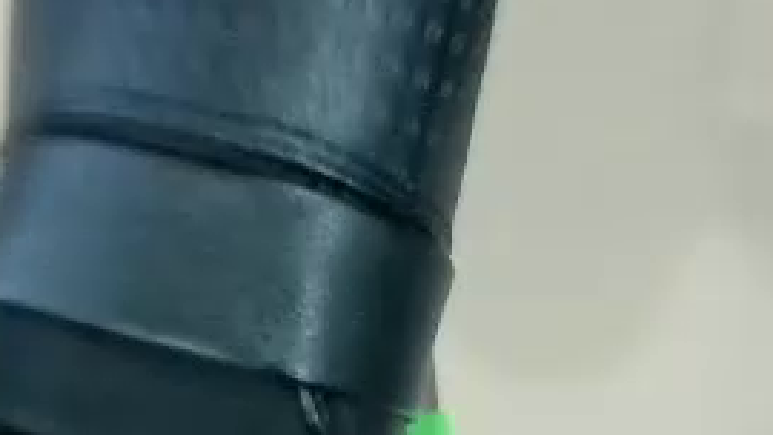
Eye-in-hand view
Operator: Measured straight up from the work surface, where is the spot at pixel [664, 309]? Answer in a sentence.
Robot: The spot at pixel [664, 309] is 0.000 m above the work surface.
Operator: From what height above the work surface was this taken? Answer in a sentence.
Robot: The lens's height over the work surface is 0.340 m.
